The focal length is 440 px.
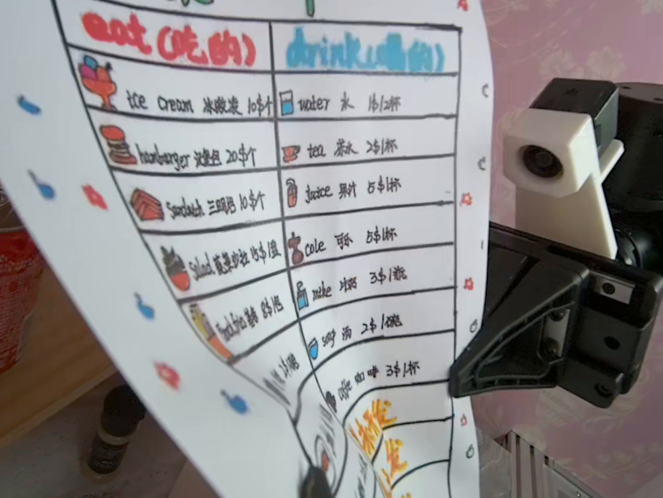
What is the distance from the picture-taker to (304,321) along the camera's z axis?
155 millimetres

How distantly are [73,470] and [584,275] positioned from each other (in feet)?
1.657

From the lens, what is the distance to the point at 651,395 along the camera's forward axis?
0.805 meters

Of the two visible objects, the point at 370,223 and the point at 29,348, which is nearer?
the point at 370,223

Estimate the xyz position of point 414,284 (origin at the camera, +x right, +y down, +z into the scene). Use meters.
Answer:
(0.033, 0.013, 0.184)

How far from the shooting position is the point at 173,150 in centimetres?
11.4

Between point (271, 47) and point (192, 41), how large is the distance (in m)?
0.025

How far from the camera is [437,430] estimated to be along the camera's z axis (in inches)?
8.61

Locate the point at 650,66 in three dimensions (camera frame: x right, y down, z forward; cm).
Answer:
(46.1, -25.0, 67.2)

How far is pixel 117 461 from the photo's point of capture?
0.460 metres

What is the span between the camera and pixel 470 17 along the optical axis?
0.523 feet

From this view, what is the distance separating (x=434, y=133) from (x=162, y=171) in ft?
0.333

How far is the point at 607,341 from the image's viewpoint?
240 millimetres

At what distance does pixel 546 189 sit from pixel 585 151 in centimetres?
2.3

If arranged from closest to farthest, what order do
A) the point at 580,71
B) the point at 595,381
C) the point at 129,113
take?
the point at 129,113
the point at 595,381
the point at 580,71

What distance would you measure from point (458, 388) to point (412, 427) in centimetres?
2.7

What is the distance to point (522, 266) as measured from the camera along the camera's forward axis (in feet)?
0.794

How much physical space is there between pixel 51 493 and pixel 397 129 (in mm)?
491

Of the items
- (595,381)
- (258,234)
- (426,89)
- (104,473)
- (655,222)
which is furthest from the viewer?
(104,473)

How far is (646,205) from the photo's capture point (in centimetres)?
27.7

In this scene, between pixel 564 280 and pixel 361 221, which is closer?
pixel 361 221

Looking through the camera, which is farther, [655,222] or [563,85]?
[655,222]

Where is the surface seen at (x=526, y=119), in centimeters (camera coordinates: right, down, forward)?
(8.9, -5.6, 21.1)
